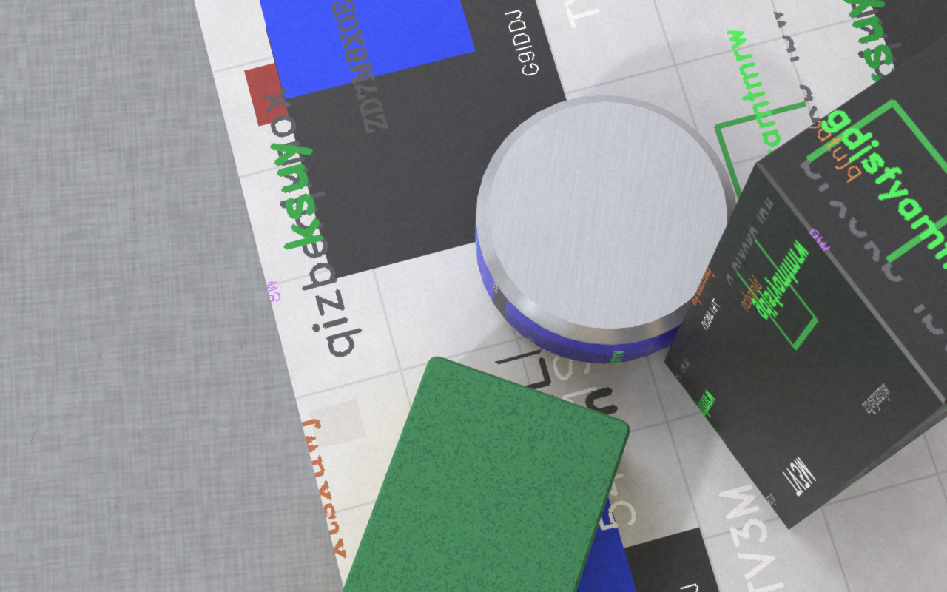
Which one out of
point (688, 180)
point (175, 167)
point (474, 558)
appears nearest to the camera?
point (474, 558)

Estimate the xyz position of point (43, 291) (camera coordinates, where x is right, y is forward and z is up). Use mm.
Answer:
(-146, 598, 1)

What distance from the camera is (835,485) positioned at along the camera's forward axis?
1.636 ft

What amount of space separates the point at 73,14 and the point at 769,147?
0.250 metres

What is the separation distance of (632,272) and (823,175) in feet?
0.542

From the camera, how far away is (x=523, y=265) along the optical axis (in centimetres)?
56.4

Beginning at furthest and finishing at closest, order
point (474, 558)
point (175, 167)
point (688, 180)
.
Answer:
point (175, 167)
point (688, 180)
point (474, 558)

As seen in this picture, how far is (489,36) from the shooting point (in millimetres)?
623

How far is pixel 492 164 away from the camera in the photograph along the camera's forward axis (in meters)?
0.576

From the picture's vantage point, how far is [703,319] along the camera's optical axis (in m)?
0.518

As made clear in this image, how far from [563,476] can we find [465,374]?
4.4cm

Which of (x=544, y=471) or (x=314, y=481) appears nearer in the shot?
(x=544, y=471)

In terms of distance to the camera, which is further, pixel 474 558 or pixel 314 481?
pixel 314 481

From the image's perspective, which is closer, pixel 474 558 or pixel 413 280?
pixel 474 558

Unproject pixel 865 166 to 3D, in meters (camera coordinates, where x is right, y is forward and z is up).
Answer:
(0.090, 0.403, 0.030)

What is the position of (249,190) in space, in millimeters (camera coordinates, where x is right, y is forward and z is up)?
(-77, 607, 36)

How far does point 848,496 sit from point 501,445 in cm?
12.1

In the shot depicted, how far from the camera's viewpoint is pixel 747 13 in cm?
62.6

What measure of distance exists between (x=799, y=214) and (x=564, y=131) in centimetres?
18.5

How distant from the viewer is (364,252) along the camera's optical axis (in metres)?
0.601

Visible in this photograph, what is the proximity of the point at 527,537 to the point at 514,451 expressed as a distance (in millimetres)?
27

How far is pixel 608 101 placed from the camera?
580 millimetres

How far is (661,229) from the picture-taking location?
56.7 centimetres
